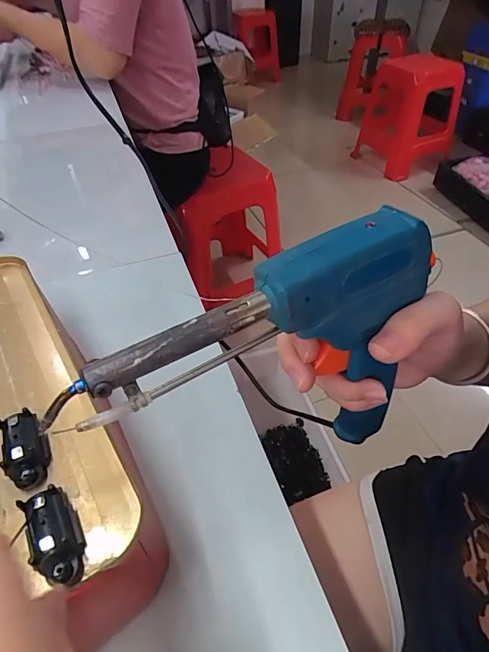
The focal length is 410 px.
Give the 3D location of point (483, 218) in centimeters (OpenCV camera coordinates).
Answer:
(96.8, -43.5, 165.1)

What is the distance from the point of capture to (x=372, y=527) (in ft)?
1.240

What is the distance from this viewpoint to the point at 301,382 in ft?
0.681

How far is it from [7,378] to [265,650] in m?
0.185

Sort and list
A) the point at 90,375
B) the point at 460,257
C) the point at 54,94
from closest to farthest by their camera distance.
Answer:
the point at 90,375 → the point at 54,94 → the point at 460,257

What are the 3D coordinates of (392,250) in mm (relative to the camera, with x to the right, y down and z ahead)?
(65, -33, 180)

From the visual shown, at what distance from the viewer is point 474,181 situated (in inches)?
67.85

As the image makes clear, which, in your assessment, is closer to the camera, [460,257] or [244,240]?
[244,240]

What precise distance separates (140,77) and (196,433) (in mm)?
839

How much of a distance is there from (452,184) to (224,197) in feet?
3.937

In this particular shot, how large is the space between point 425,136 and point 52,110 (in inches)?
68.57

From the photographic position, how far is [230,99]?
6.038 ft

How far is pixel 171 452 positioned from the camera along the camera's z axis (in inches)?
9.25

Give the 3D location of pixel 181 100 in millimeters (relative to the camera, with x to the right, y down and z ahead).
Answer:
(-144, -513, 928)

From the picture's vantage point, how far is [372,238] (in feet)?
0.588

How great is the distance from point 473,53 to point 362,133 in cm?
75.6

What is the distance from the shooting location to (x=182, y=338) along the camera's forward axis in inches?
6.42

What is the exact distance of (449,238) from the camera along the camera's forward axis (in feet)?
5.938

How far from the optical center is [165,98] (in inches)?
35.21

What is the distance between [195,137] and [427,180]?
146.5 cm

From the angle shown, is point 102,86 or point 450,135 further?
point 450,135

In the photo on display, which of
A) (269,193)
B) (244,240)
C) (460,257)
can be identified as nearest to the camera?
(269,193)
